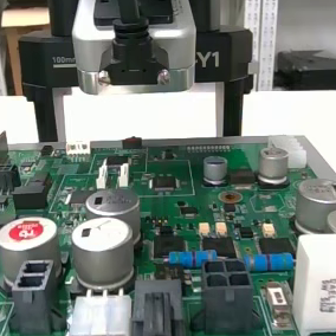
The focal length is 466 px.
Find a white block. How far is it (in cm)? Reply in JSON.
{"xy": [326, 281], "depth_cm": 11.7}
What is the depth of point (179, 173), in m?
0.214
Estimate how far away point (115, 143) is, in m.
0.246
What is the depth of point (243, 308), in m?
0.123
